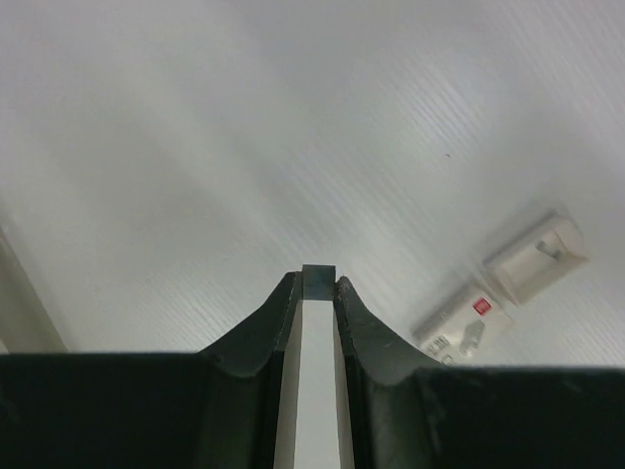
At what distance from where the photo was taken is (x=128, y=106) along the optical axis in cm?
22.8

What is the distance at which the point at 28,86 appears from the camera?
8.89 inches

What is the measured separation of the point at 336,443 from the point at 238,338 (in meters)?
0.228

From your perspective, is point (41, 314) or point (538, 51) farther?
point (41, 314)

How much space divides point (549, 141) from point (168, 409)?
0.260 metres

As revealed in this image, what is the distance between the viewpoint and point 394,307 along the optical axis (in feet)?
0.832

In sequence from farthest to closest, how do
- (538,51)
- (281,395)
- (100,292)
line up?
(100,292), (538,51), (281,395)

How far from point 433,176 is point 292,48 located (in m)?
0.110

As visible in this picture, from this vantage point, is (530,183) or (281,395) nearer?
(281,395)

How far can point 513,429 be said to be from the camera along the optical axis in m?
0.030

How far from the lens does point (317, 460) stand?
0.914 feet

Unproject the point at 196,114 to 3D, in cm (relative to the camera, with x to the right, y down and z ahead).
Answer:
(-6.8, -7.0, 22.9)

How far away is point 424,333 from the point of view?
252 millimetres

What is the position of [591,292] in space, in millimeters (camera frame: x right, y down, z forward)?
(180, 38, 250)

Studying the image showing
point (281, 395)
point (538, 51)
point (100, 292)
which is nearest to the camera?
point (281, 395)

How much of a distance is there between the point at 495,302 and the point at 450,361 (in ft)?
0.152

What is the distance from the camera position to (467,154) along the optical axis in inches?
9.17

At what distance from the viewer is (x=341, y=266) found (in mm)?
248

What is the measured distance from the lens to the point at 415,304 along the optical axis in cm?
25.3

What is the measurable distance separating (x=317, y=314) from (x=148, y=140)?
0.148 m

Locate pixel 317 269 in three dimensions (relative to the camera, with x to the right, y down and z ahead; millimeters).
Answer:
(2, 13, 143)

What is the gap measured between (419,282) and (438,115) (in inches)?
4.03
